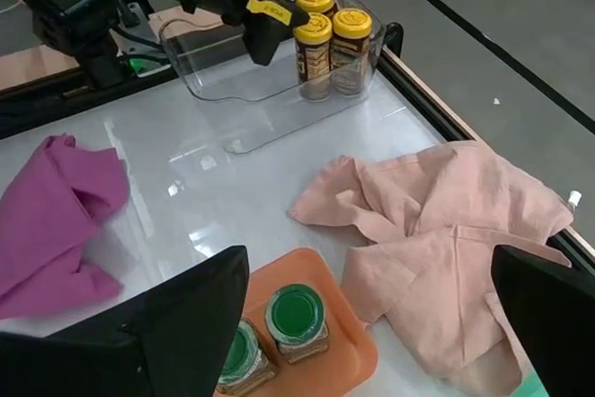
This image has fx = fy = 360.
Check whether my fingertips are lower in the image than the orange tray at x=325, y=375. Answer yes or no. no
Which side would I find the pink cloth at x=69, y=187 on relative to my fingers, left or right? left
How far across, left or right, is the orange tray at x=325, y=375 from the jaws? 24 mm to the left
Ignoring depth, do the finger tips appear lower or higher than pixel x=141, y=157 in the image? lower
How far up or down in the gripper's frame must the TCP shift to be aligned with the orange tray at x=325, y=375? 216 mm down
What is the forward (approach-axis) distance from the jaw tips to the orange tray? 161 mm
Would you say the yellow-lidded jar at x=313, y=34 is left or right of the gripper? left
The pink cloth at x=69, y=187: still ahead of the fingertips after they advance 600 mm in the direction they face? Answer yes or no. no
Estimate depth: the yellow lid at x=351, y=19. 454 mm
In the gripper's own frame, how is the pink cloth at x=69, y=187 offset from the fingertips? 309 mm to the left, 70 mm down, 276 mm forward
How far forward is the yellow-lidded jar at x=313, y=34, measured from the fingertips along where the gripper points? 388 mm
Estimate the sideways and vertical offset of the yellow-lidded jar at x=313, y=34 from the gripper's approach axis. 44 mm to the left, 90 mm up
